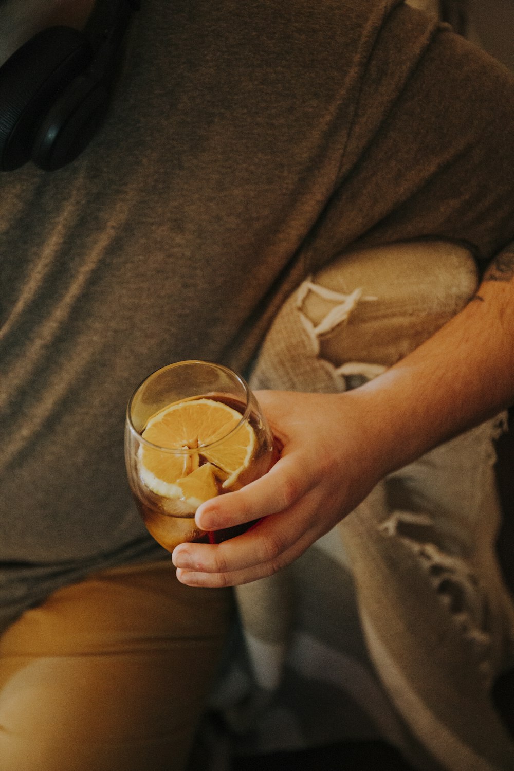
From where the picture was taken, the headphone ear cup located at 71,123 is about fifty-three centimetres away.
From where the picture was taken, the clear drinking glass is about forty-six centimetres away.
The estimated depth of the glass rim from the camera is forty-four centimetres.
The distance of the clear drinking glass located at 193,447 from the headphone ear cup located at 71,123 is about twenty-three centimetres.
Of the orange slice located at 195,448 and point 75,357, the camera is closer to the orange slice located at 195,448.
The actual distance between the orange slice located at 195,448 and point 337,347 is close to twenty-two centimetres.
